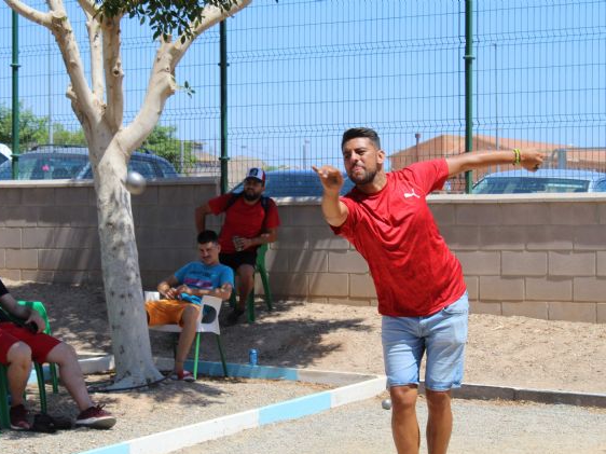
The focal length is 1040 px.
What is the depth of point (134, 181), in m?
7.809
